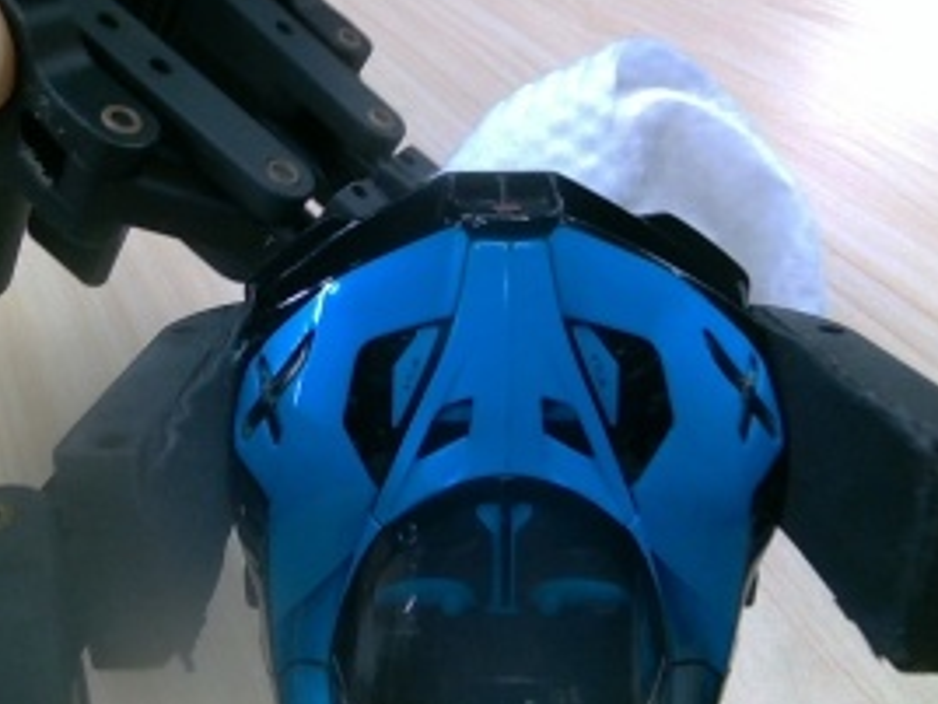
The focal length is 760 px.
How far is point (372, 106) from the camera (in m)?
0.132
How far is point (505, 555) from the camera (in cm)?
7.2
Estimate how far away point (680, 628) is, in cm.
7.6
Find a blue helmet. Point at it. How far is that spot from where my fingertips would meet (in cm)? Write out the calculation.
Where the fingertips would meet: pixel (489, 352), depth ≈ 11.2 cm
Blue helmet: pixel (509, 439), depth ≈ 7.2 cm
Forward = object depth − fingertip depth = 7.2 − 11.2 = -4.0 cm
Right of the fingertips ≈ -0.1 cm
Down from the fingertips ≈ 0.6 cm
Distance = √(forward² + right² + down²) = √((-4.0)² + (-0.1)² + 0.6²) = 4.0 cm
